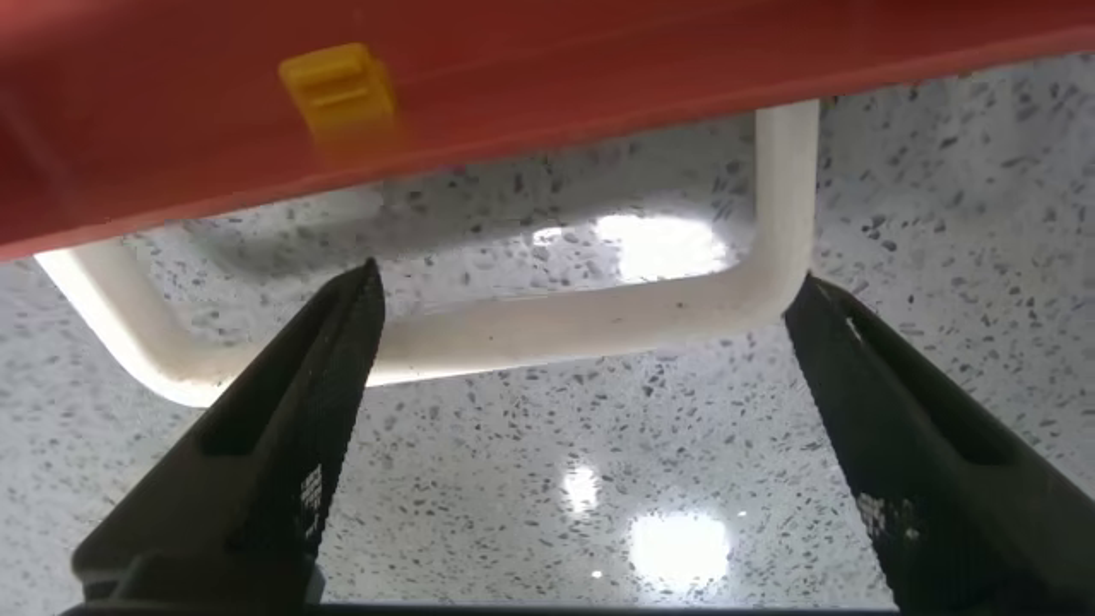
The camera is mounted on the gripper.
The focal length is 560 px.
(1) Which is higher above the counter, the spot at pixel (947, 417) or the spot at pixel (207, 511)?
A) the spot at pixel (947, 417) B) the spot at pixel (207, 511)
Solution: B
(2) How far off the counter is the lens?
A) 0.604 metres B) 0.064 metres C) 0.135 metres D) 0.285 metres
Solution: C
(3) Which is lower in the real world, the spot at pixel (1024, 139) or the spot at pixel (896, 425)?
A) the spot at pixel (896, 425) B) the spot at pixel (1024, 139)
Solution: B
